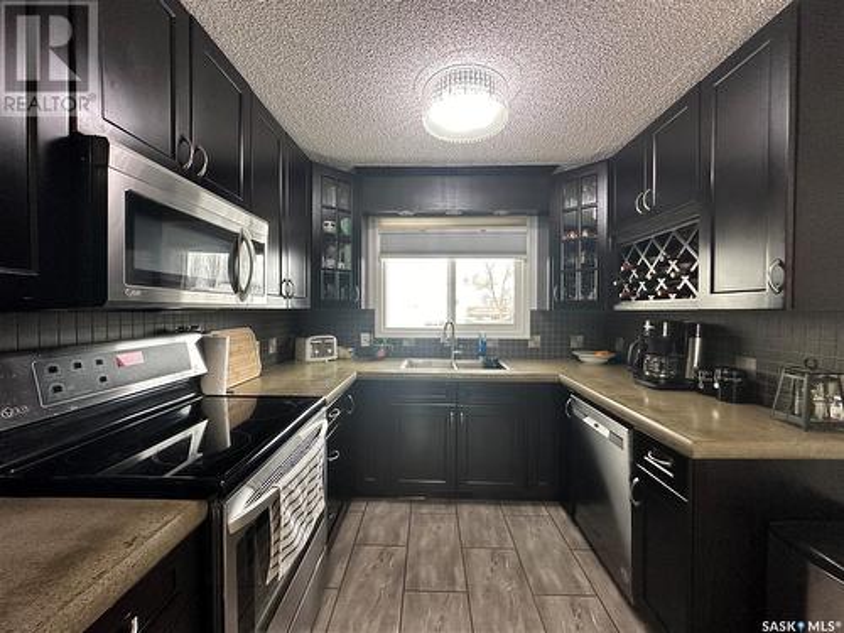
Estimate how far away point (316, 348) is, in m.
2.932
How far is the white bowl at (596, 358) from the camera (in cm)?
284.3
